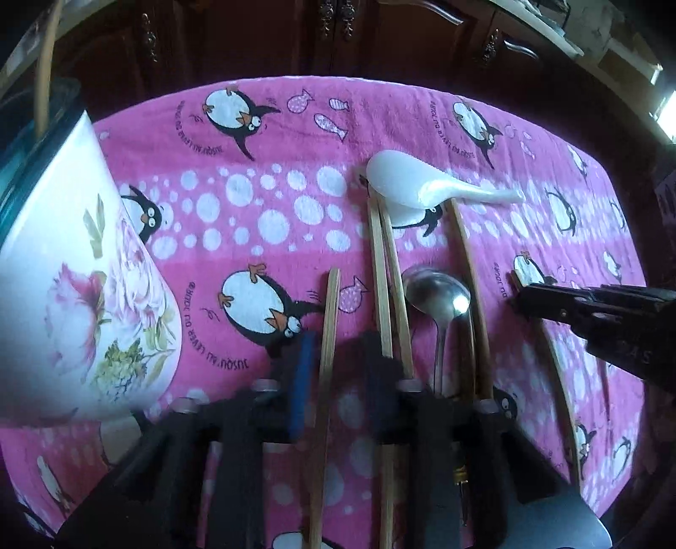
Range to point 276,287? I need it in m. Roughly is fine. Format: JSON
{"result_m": 0.13}
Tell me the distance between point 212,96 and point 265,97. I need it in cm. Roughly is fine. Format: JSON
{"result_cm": 4}
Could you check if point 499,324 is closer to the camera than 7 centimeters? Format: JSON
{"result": false}
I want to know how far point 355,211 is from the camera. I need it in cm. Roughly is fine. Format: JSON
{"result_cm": 16}
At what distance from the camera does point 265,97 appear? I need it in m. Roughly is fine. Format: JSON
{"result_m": 0.15}
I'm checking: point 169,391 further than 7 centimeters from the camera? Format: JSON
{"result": true}
